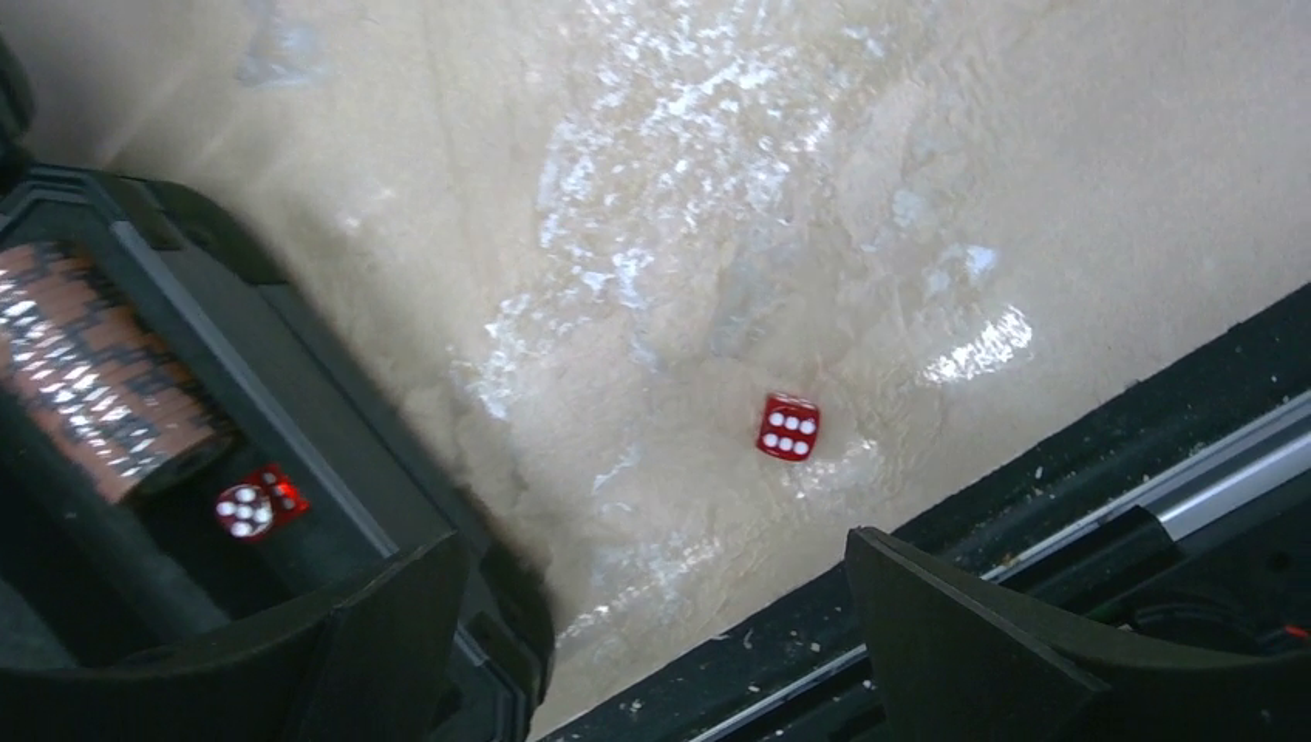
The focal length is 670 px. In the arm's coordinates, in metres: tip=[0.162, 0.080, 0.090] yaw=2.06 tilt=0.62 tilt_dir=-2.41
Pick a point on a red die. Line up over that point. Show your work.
Red die: at (789, 425)
Spot straight below the gripper: (697, 452)
Error right in the image ≈ 0.030 m
Error up in the image ≈ 0.014 m
Image right, in the arm's axes = (cos(yaw), sin(yaw)) = (cos(2.06), sin(2.06)) = (-0.470, 0.883)
Image up, in the arm's axes = (-sin(yaw), cos(yaw)) = (-0.883, -0.470)
Move = error right × image right + error up × image up = 0.030 × (-0.470, 0.883) + 0.014 × (-0.883, -0.470) = (-0.026, 0.020) m
New position = tip + move = (0.162, 0.080) + (-0.026, 0.020) = (0.136, 0.100) m
Length of the move = √((-0.026)² + 0.020²) = 0.033 m
Lined up before moving (within 0.02 m)? 0.033 ≥ 0.02, so no
